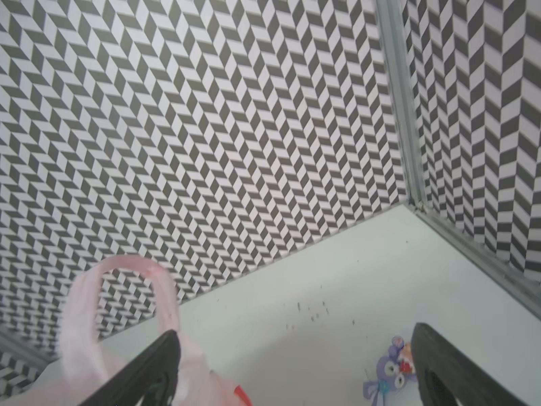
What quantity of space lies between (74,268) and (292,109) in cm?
62.2

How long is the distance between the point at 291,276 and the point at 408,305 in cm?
23.0

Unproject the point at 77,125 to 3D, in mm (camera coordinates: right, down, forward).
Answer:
(-358, -134, 450)

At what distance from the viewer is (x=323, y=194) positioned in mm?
535

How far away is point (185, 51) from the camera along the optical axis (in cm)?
41.2

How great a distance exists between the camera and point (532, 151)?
245 mm

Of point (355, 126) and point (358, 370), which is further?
point (355, 126)

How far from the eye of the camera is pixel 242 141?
48.1 centimetres

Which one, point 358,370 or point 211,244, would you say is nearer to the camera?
point 358,370

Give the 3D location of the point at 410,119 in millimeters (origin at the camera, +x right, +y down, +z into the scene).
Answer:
(276, -153, 437)

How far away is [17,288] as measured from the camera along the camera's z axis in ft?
1.94

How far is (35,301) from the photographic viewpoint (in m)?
0.61

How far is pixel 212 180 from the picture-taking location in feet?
1.68

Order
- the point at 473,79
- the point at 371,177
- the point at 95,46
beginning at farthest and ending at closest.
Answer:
the point at 371,177 → the point at 95,46 → the point at 473,79

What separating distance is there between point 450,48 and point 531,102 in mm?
121

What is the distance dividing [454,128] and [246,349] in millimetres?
493

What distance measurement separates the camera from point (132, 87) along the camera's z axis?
1.408 ft

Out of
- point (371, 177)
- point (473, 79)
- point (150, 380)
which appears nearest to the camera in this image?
point (150, 380)

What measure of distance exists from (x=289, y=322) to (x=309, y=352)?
6.4cm

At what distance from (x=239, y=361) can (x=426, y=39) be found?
0.57 meters

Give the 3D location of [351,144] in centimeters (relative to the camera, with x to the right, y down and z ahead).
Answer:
(17.9, -11.9, 49.1)

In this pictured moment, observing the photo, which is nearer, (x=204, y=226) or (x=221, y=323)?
(x=221, y=323)

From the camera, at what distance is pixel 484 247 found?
375 mm
